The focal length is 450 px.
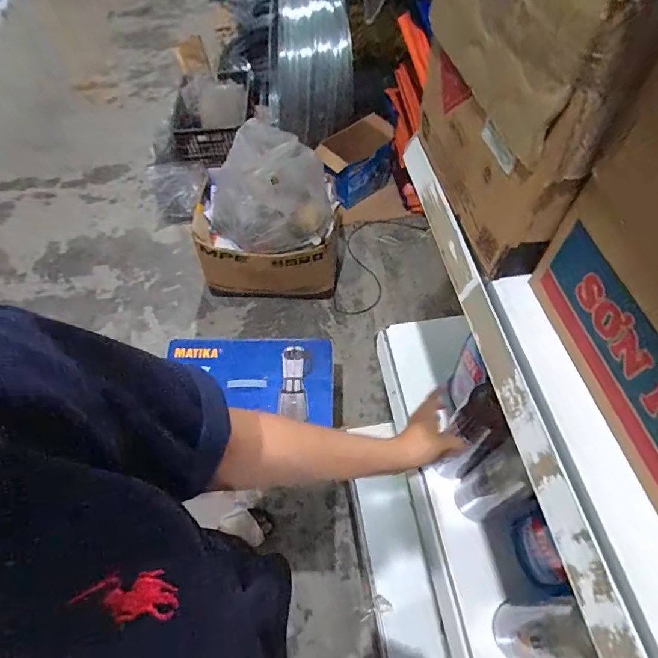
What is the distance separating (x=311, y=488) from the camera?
1247 millimetres

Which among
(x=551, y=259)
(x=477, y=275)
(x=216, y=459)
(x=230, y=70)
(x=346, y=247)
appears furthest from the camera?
(x=230, y=70)

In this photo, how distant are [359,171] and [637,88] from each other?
4.995ft

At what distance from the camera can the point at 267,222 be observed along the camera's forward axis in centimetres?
127.2

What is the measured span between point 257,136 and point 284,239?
0.290 meters

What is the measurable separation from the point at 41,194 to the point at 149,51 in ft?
2.690

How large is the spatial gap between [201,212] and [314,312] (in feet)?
1.608

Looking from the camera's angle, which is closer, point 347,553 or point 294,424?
point 294,424

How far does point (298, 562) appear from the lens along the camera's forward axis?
117.8 centimetres

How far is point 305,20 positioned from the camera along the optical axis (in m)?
1.639

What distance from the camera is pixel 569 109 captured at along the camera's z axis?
0.260m

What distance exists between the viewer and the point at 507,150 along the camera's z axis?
0.323 metres

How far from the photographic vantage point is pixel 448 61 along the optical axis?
0.395 meters

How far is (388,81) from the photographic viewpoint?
6.573 feet

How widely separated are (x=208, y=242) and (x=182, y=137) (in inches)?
25.33

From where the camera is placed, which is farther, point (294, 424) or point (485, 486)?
point (485, 486)

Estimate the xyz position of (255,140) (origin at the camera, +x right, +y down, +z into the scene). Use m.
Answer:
(-0.209, -0.535, 1.285)

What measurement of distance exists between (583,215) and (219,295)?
4.584 feet

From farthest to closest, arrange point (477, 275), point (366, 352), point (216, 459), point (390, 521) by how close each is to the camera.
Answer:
point (366, 352) > point (390, 521) > point (477, 275) > point (216, 459)

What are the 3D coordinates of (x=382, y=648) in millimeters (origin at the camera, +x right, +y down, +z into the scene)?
(118, 708, 1004)

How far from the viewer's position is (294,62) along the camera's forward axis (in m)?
1.673

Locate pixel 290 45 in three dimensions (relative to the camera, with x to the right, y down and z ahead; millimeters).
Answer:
(-157, -1164, 1859)

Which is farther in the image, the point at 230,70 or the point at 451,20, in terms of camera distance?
the point at 230,70
